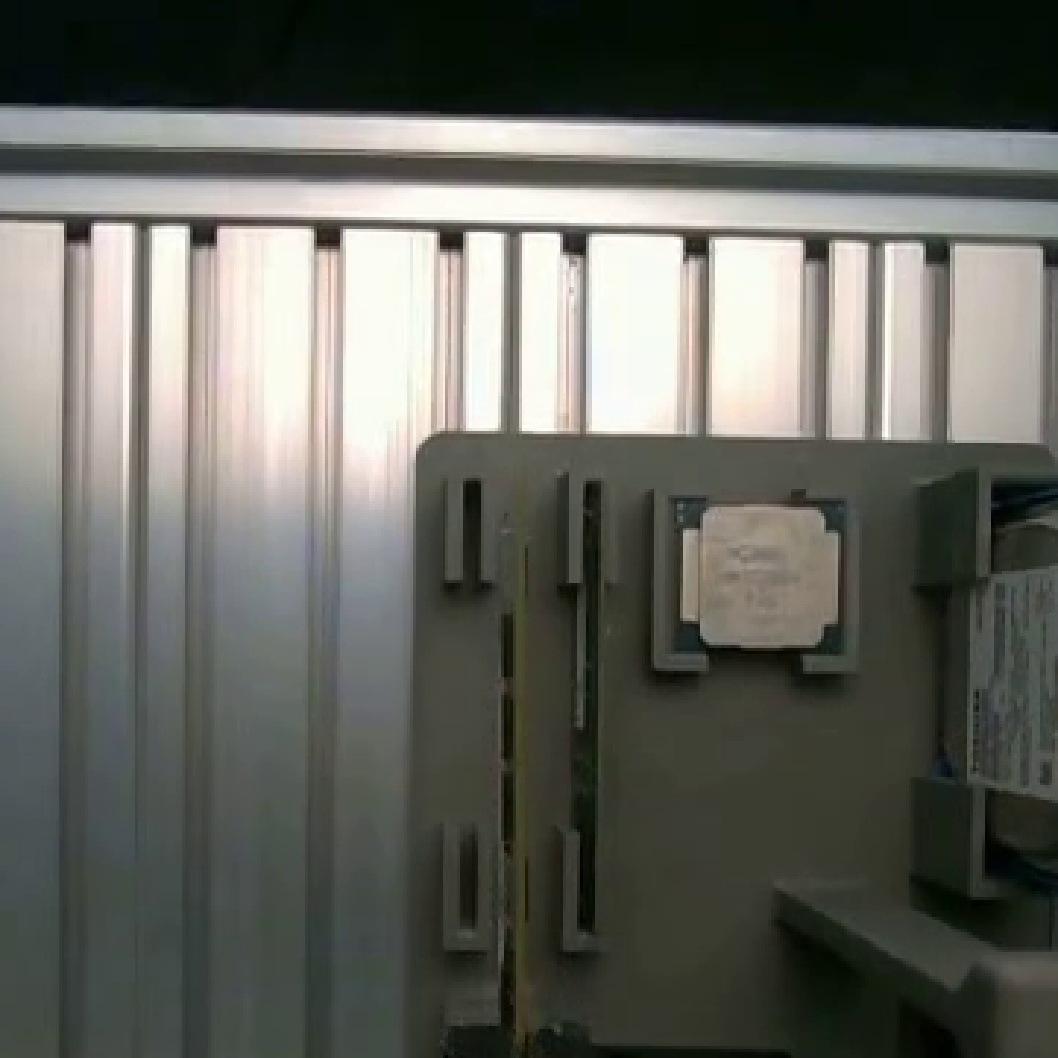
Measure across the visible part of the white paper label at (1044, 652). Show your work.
Physical span ≈ 6.1 cm
Endpoints: (1042, 797), (1046, 565)
Apparent span = √((1046 − 1042)² + (797 − 565)²) = 232 px
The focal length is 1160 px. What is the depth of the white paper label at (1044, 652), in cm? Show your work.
Depth = focal length × physical span / apparent span = 1160 × 6.1 / 232 = 30.5 cm
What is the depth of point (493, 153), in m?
0.369
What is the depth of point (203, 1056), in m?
0.371
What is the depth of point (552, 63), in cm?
116.1
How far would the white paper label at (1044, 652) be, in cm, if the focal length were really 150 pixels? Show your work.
Depth = focal length × physical span / apparent span = 150 × 6.1 / 232 = 3.9 cm
